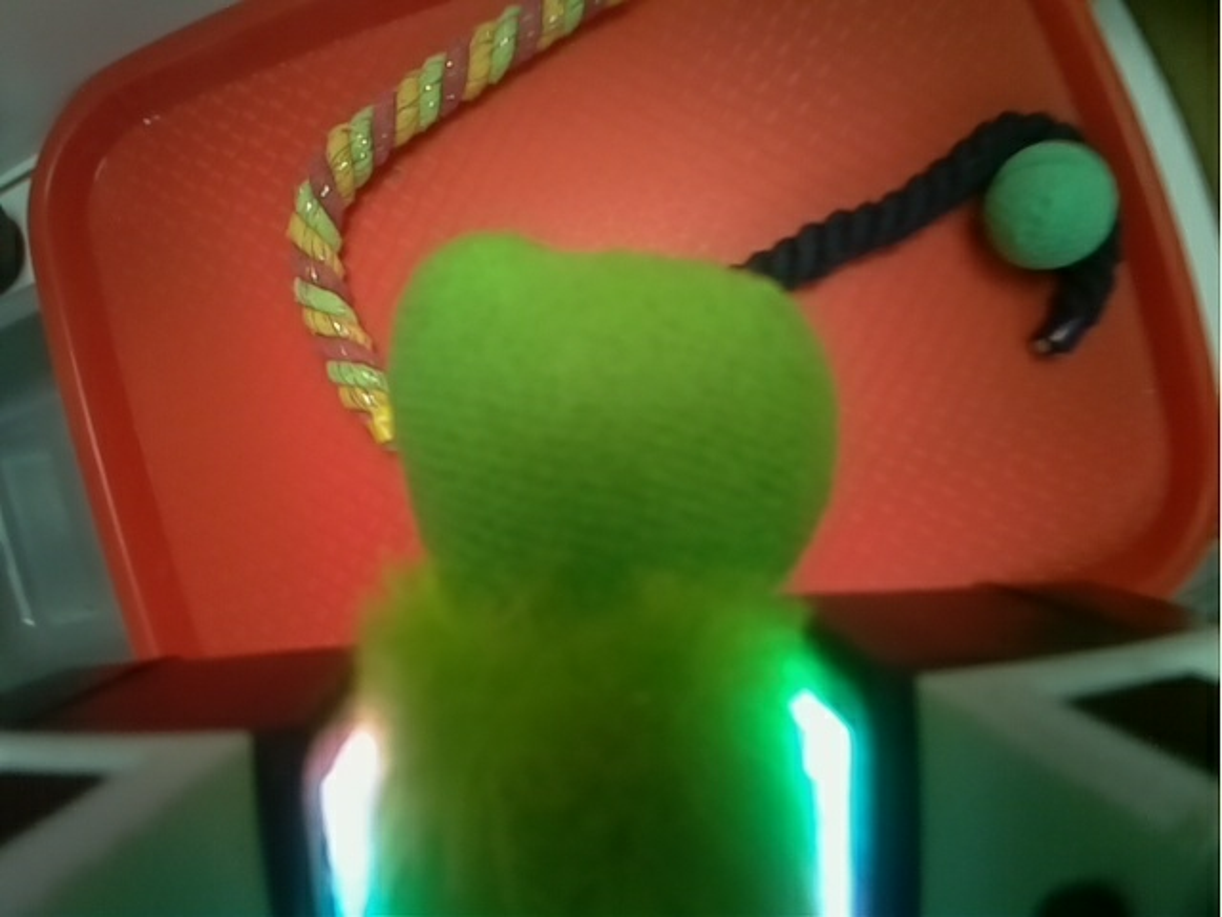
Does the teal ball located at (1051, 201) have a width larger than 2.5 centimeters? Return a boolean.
true
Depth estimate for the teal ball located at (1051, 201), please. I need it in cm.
17.9 centimeters
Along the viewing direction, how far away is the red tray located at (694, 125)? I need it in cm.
21.8 centimeters
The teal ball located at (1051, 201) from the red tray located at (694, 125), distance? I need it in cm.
11.7 centimeters
